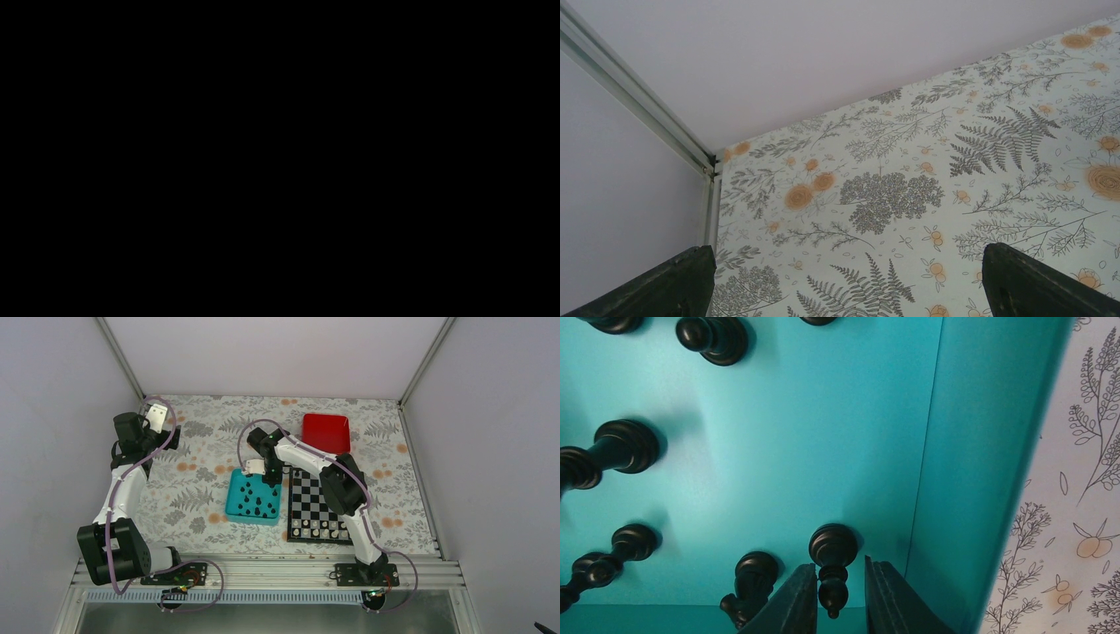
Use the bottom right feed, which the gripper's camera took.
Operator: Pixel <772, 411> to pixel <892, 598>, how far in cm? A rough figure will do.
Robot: That's roughly 7 centimetres.
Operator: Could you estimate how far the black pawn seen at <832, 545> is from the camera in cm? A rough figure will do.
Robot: Close to 11 centimetres.
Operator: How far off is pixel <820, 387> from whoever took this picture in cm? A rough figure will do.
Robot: Around 9 centimetres.
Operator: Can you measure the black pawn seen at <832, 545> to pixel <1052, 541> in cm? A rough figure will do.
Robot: Around 10 centimetres, point to point.
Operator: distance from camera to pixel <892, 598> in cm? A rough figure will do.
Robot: It's 7 centimetres away.
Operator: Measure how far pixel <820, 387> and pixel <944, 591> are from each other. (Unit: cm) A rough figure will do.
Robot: Straight line: 7 centimetres.
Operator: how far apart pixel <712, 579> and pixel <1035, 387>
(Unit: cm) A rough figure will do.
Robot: Around 13 centimetres, point to point.
